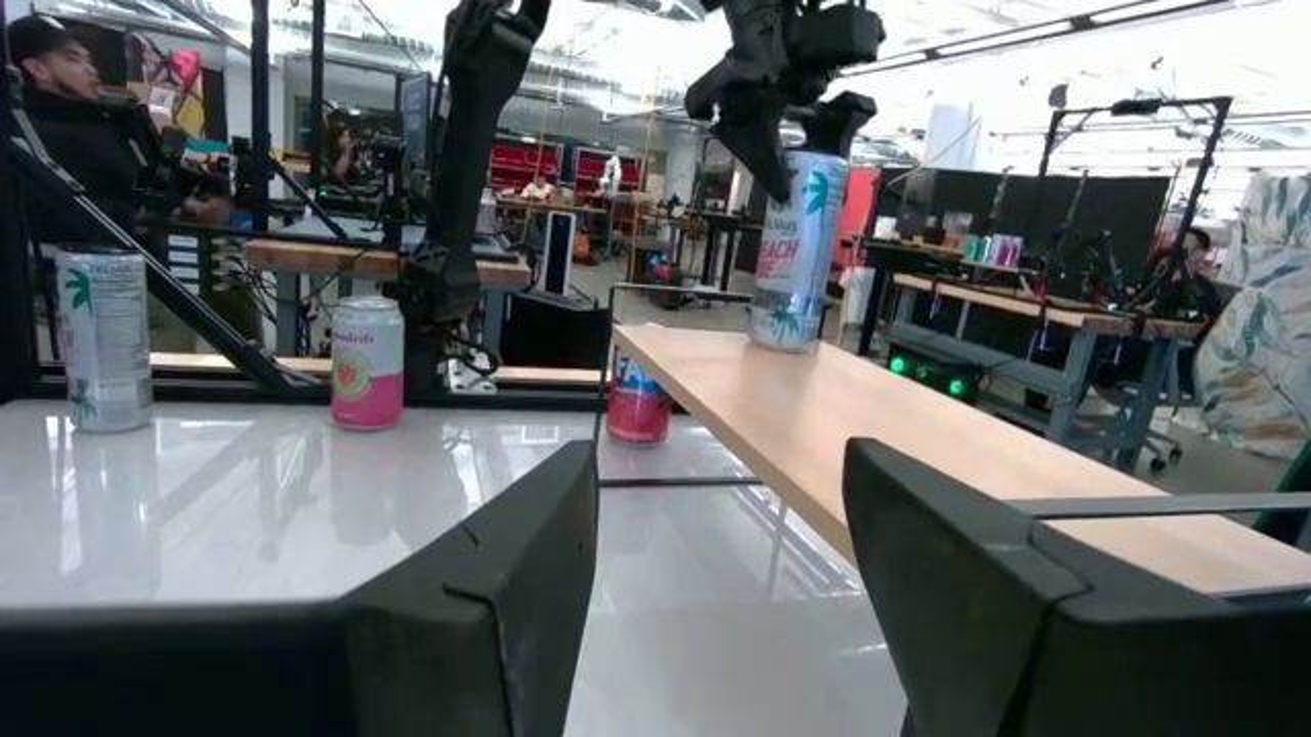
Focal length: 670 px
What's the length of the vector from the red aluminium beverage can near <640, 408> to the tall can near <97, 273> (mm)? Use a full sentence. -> The actual distance between the red aluminium beverage can near <640, 408> and the tall can near <97, 273> is close to 479 millimetres.
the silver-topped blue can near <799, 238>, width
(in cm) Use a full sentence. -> A grasp on the silver-topped blue can near <799, 238> requires a jaw opening of about 5.6 centimetres.
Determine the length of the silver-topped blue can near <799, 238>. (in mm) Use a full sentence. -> The span of the silver-topped blue can near <799, 238> along its longest direction is 151 millimetres.
